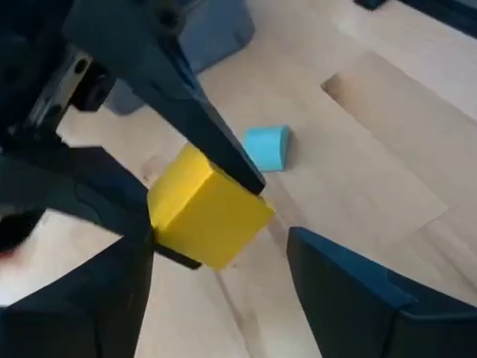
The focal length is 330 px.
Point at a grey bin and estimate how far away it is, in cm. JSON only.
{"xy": [219, 29], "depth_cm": 30.9}
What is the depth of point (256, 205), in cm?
10.4
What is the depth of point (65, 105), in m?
0.134
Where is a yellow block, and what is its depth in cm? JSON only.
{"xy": [208, 215], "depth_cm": 10.3}
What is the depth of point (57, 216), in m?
0.348
